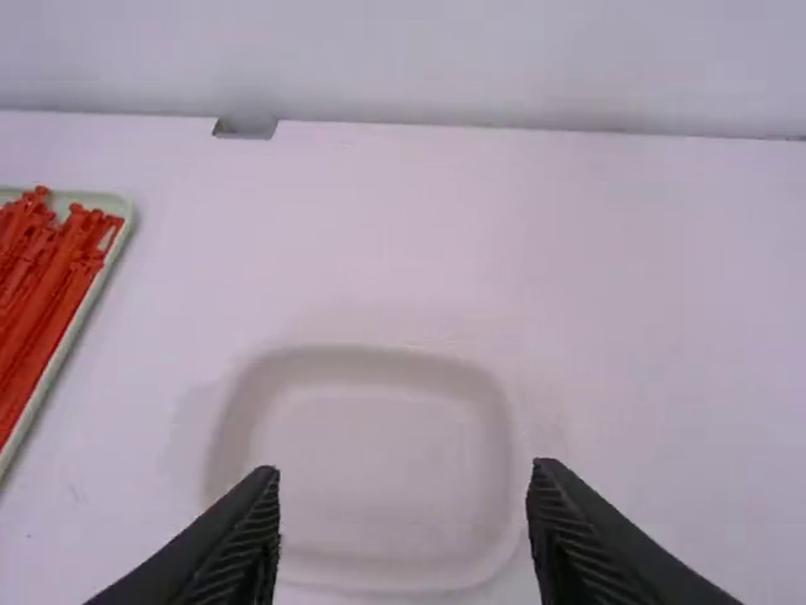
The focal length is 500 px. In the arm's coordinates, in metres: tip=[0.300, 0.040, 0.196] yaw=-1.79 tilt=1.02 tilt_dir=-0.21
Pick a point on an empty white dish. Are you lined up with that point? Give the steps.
Empty white dish: pixel (367, 357)
Going straight down, the gripper lands at: (421, 575)
Gap right in the image ≈ -0.035 m
Gap up in the image ≈ 0.133 m
Image right, in the arm's axes = (cos(yaw), sin(yaw)) = (cos(-1.79), sin(-1.79)) = (-0.217, -0.976)
Image up, in the arm's axes = (-sin(yaw), cos(yaw)) = (0.976, -0.217)
Move = gap right × image right + gap up × image up = -0.035 × (-0.217, -0.976) + 0.133 × (0.976, -0.217) = (0.137, 0.005) m
Goal = tip + move = (0.300, 0.040) + (0.137, 0.005) = (0.437, 0.045) m
Length of the move = √(0.137² + 0.005²) = 0.137 m
Lined up (within 0.02 m)? 0.137 ≥ 0.02, so no
